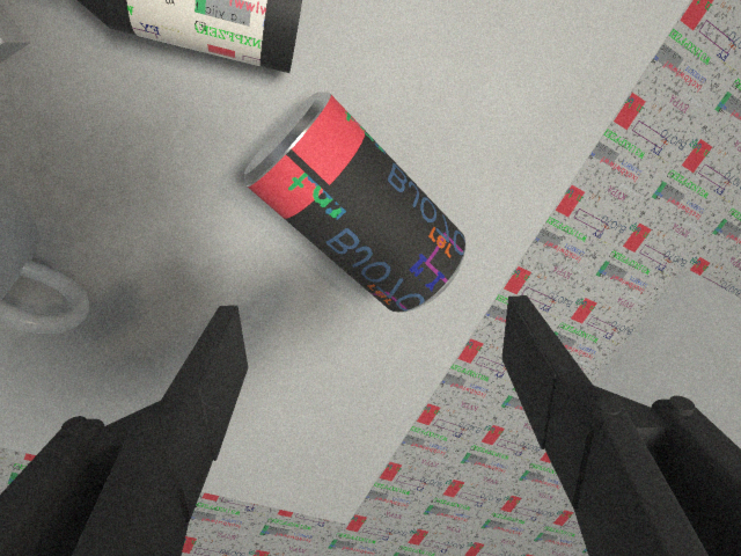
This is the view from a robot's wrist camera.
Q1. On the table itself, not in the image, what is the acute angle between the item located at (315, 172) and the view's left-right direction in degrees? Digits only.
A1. 46

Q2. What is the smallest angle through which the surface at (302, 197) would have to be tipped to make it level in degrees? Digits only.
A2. 21

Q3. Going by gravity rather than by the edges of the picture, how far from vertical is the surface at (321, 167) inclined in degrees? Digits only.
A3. 80

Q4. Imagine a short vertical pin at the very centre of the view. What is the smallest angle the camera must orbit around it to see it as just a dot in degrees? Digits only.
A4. 27

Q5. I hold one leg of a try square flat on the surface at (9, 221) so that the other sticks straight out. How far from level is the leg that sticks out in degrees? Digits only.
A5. 7

